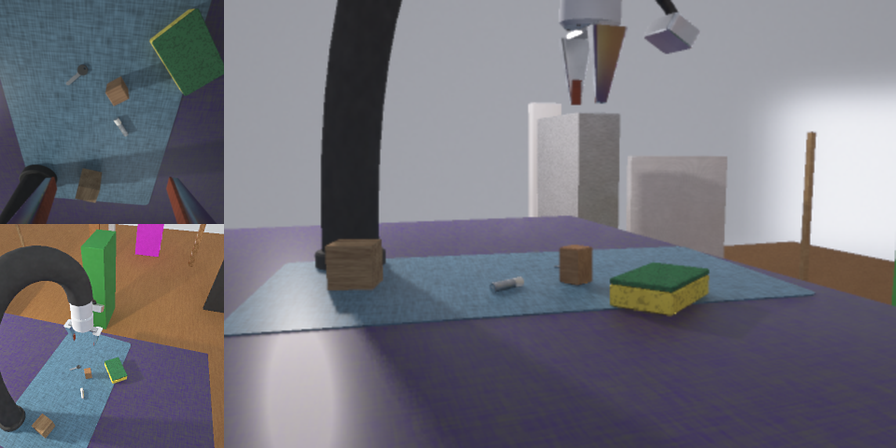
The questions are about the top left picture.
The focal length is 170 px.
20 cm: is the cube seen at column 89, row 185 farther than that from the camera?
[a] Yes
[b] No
a
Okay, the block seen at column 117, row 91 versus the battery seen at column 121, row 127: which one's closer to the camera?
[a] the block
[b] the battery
a
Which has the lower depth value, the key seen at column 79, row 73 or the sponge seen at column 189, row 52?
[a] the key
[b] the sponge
b
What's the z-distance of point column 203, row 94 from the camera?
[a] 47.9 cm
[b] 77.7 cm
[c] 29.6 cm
c
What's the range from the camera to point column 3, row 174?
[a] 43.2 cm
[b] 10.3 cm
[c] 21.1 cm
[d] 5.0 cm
a
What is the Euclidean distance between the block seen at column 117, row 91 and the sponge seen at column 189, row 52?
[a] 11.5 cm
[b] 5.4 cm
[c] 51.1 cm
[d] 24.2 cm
a
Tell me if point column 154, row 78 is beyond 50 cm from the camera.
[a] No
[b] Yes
a
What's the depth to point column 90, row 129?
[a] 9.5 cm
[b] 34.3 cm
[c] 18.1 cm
b
